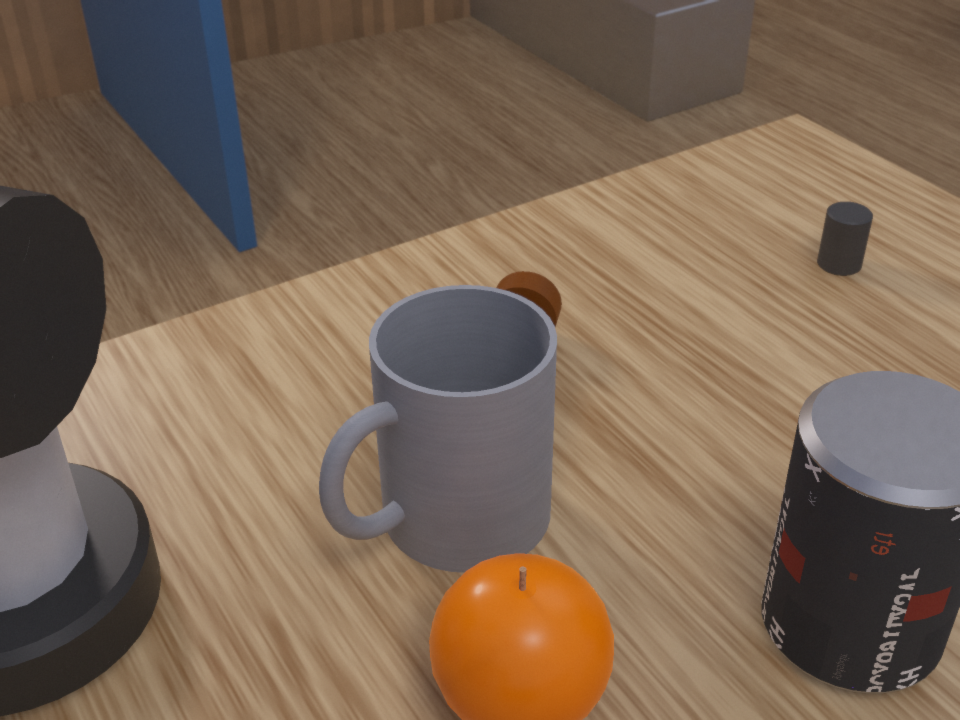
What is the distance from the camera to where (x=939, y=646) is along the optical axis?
1.497 ft

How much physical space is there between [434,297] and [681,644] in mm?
181

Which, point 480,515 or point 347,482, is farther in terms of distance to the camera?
point 347,482

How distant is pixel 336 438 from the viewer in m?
0.466

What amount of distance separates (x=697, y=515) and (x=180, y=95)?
1755mm

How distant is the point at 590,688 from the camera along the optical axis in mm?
422

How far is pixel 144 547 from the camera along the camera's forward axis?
19.21 inches

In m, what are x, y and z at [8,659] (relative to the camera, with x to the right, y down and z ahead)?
(-0.178, 0.113, 0.442)

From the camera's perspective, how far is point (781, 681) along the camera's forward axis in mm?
470

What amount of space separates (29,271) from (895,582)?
32.0 cm

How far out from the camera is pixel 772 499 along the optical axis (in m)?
0.552

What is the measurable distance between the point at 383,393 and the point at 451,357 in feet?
0.223

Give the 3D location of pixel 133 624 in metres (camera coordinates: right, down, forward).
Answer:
(-0.142, 0.108, 0.480)

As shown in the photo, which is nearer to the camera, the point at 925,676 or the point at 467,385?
the point at 925,676

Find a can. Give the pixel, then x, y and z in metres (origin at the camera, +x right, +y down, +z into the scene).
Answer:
[869,533], at (0.137, 0.061, 0.412)

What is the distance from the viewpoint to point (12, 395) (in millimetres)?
394

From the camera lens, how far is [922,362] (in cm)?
63.4

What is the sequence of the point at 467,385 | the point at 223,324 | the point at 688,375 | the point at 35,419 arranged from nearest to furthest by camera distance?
1. the point at 35,419
2. the point at 467,385
3. the point at 688,375
4. the point at 223,324
